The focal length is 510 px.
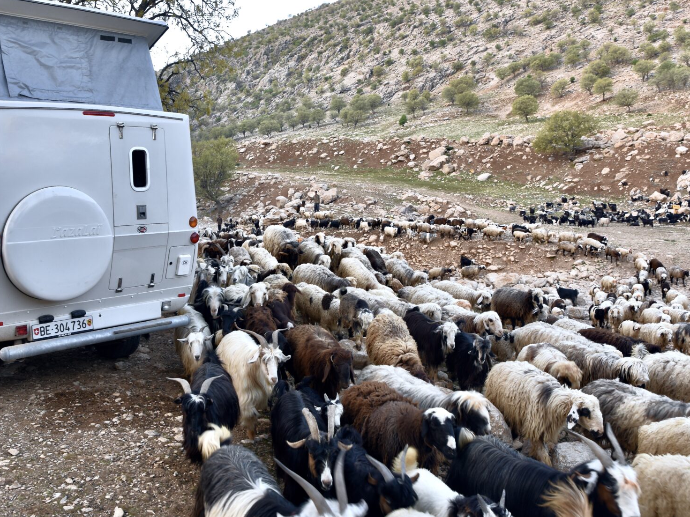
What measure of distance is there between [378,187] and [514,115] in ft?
63.6

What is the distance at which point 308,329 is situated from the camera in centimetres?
704

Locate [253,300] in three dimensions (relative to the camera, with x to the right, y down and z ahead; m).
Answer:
(-1.57, 0.72, 8.56)

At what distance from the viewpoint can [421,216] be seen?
68.4ft

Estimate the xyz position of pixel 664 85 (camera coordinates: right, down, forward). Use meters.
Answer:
(21.09, -11.52, 35.34)

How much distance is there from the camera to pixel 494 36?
5464 cm

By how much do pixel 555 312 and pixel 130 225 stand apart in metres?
8.99

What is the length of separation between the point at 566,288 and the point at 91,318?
11.0 meters

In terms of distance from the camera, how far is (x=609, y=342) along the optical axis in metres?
8.05

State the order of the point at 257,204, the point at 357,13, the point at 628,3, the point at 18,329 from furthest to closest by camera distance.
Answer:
the point at 357,13 → the point at 628,3 → the point at 257,204 → the point at 18,329

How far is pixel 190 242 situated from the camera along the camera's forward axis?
568 cm

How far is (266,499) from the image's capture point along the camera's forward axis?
3.30 metres

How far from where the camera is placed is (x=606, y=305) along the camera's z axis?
1113 centimetres

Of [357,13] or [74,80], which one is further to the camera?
[357,13]

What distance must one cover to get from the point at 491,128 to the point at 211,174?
19790mm

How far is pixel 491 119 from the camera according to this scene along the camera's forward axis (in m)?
39.7

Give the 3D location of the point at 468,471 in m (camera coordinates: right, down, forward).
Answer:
(1.00, 1.75, 4.29)

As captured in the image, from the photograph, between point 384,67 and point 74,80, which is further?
point 384,67

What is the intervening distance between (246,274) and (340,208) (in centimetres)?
1144

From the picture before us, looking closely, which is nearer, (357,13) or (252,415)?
(252,415)

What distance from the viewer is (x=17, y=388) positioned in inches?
219

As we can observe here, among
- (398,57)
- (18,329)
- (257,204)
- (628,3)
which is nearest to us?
(18,329)

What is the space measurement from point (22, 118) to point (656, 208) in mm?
24267
